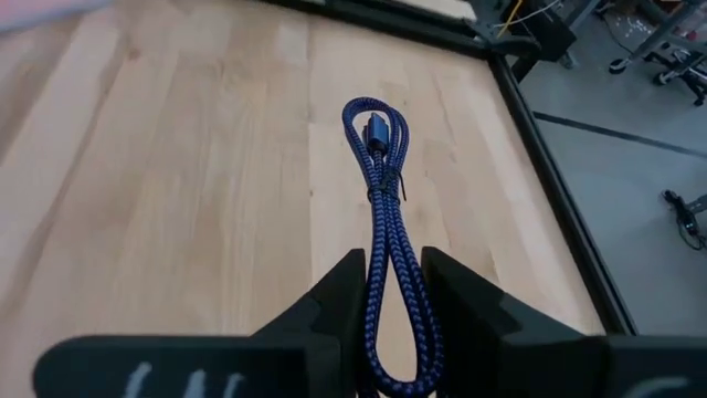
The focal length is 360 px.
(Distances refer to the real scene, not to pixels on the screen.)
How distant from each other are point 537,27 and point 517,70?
238.1 centimetres

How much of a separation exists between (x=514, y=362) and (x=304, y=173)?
30.8cm

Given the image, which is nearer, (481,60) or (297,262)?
(297,262)

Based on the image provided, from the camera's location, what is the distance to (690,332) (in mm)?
1558

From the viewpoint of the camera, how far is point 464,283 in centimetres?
7.9

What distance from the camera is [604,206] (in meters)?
1.861

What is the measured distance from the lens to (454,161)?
0.425 m

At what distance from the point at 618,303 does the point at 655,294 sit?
1.702m

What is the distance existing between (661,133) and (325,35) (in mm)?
3018

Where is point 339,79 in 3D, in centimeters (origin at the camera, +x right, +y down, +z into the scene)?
(-2.0, -14.9, 44.1)

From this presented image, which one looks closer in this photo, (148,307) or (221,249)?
(148,307)

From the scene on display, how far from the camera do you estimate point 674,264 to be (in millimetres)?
1779

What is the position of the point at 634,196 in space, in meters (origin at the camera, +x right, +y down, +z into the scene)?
(1.569, -0.021, 1.996)

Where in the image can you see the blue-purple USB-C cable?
[378, 145]

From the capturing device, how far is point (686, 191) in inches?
86.84

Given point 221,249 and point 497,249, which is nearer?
point 221,249

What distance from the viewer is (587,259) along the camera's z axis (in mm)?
387

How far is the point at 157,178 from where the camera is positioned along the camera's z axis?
29.6 centimetres
